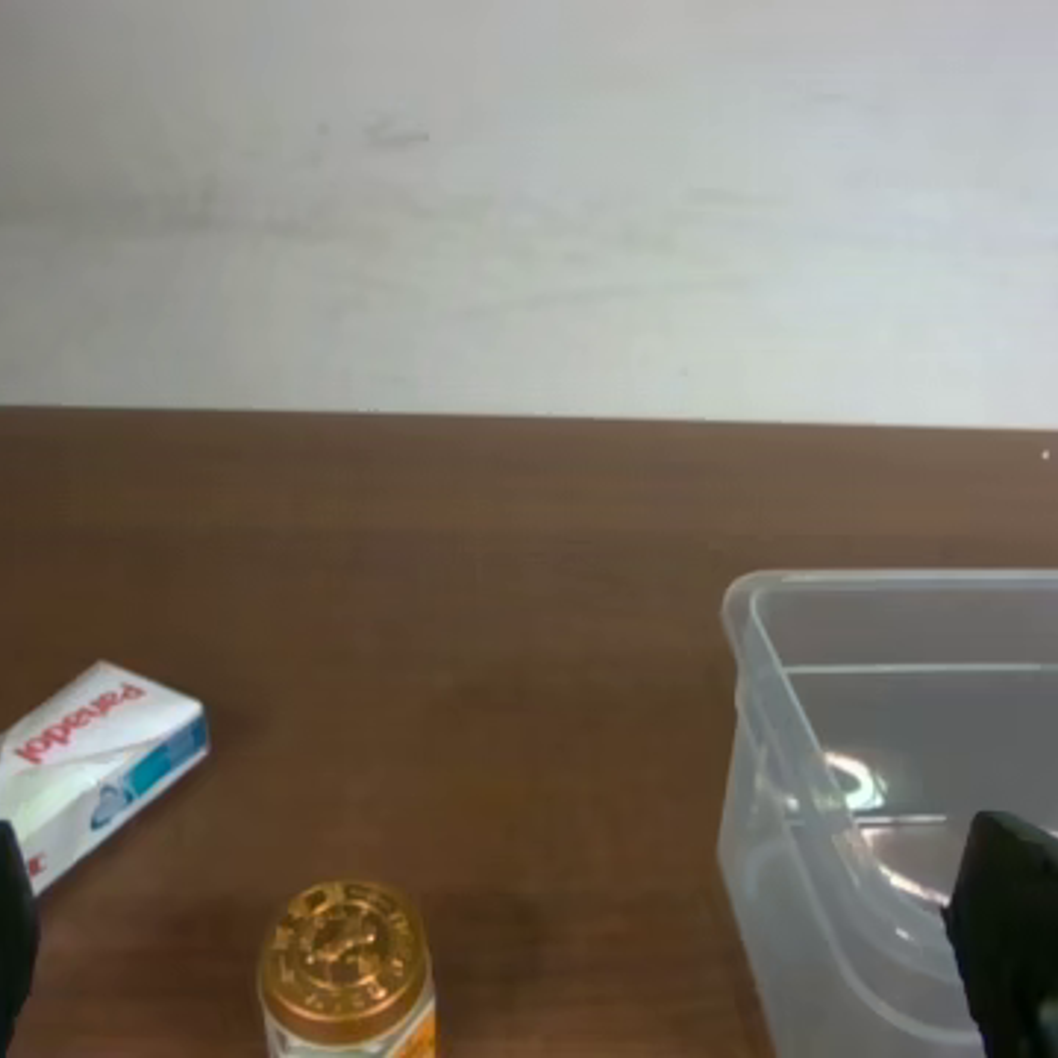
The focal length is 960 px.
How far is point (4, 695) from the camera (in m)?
0.375
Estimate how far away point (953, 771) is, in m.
0.323
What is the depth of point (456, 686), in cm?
39.3
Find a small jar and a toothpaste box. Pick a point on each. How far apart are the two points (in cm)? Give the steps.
Small jar: at (345, 968), depth ≈ 22.0 cm
Toothpaste box: at (104, 747), depth ≈ 31.2 cm
Gap across the image ≈ 9.9 cm
Depth gap = 31.2 - 22.0 = 9.2 cm
Distance = √(gap across the image² + depth gap²) = √(9.9² + 9.2²) = 13.5 cm
